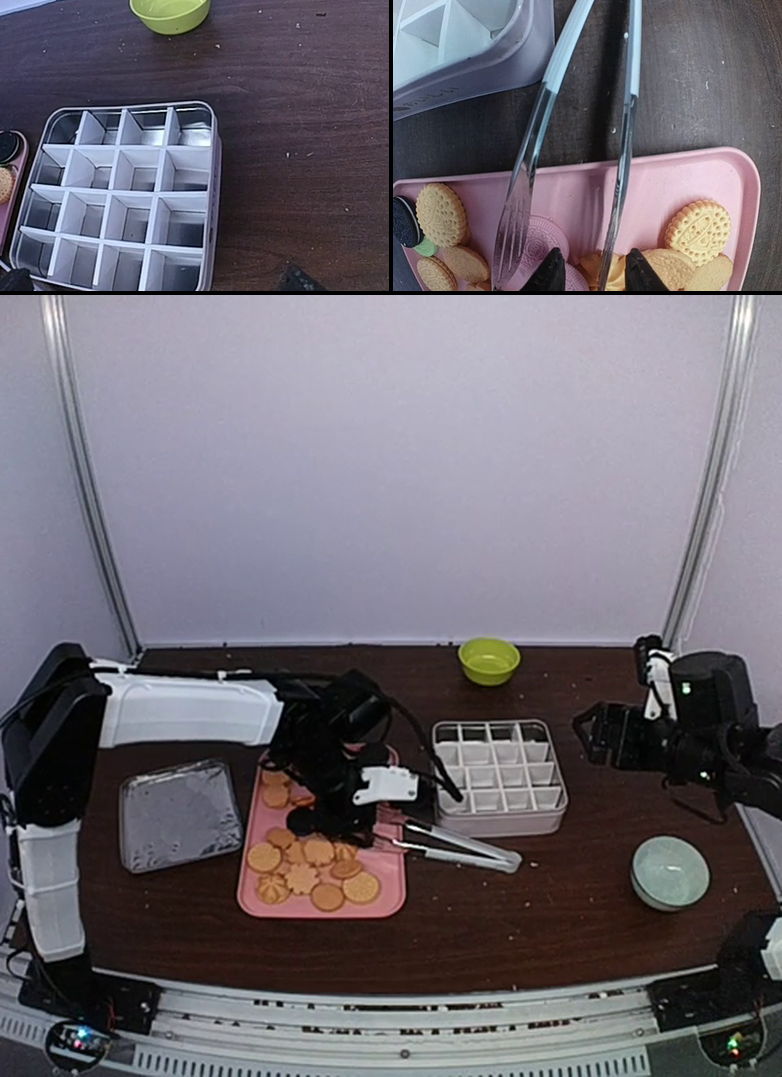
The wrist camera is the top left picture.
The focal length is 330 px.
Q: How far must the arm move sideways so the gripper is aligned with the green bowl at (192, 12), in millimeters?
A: 52 mm right
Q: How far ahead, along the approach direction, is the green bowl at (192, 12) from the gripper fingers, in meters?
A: 0.345 m
